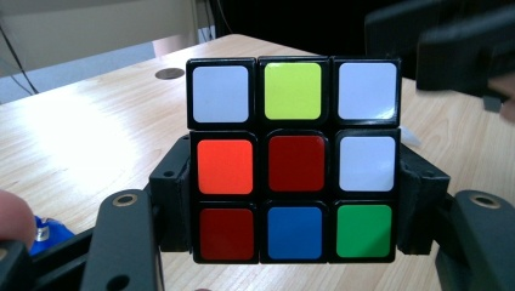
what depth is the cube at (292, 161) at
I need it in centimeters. I'd say 7.5 cm.
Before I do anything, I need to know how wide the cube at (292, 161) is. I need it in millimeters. I'd say 59 mm.
